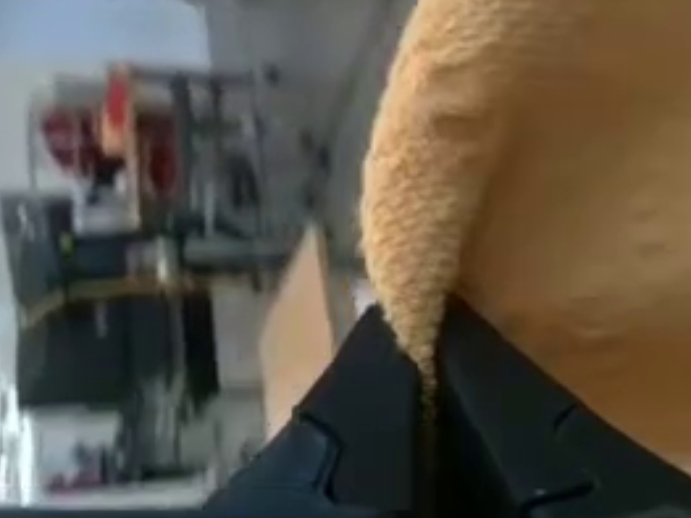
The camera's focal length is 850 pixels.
Q: Compute the depth of the point at (x=579, y=377) in camera coordinates.
A: 0.12 m.
Q: Give the 3D distance separating the point at (x=285, y=188) and the point at (x=400, y=456).
A: Around 4.33 m, point to point.
Q: Checking: how far is the point at (x=400, y=456) from my camera right now?
A: Around 0.07 m.
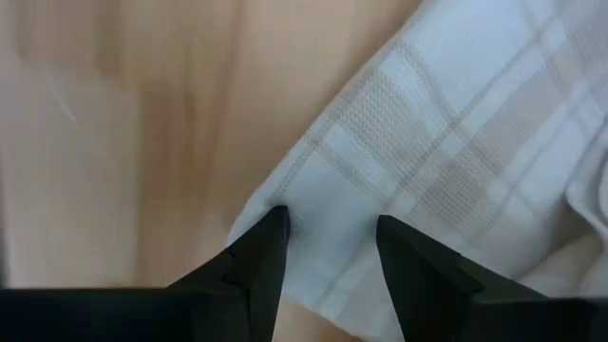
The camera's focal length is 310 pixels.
Q: Compute the depth of the point at (x=197, y=167) in camera coordinates.
A: 0.09 m.
Q: Give the 3D distance separating the point at (x=297, y=50) and the point at (x=197, y=167).
A: Around 0.05 m, point to point.
Q: Checking: how far is the point at (x=297, y=50) from my camera right now?
A: Around 0.09 m.
